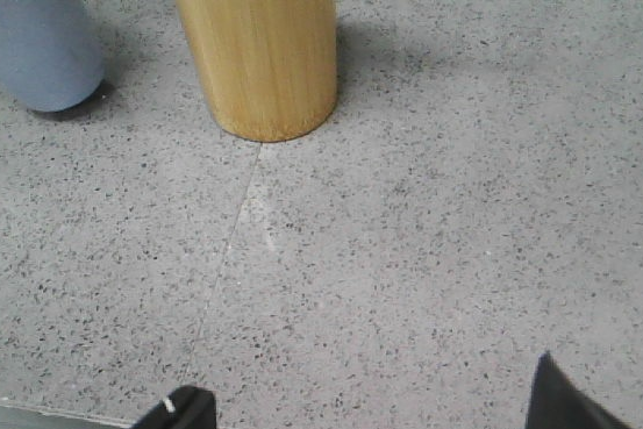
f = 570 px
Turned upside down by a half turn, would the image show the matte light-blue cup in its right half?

Yes.

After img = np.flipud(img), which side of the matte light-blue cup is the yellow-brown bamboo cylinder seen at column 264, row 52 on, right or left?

Right.

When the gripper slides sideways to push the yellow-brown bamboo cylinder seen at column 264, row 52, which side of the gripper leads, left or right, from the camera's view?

Left.

